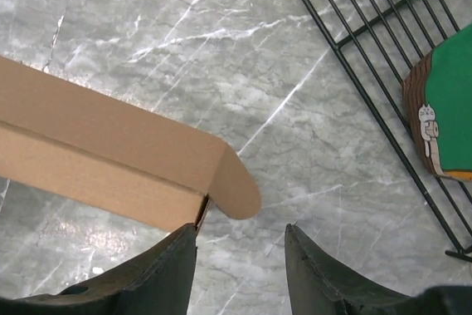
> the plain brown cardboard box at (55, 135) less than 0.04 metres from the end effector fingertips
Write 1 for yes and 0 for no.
0
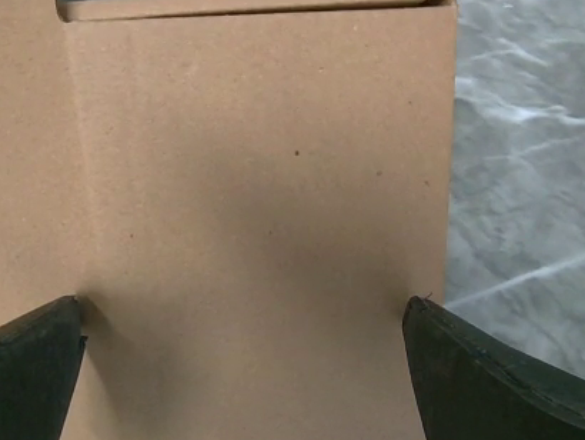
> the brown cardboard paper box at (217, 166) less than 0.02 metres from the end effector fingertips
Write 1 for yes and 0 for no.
0
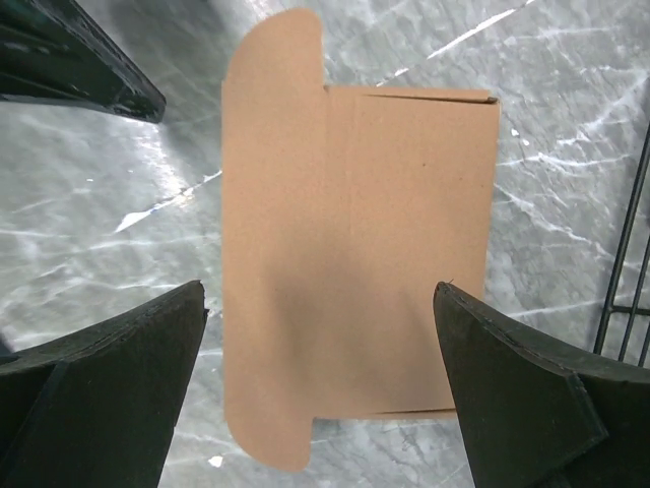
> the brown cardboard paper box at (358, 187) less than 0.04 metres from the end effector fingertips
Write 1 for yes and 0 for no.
0
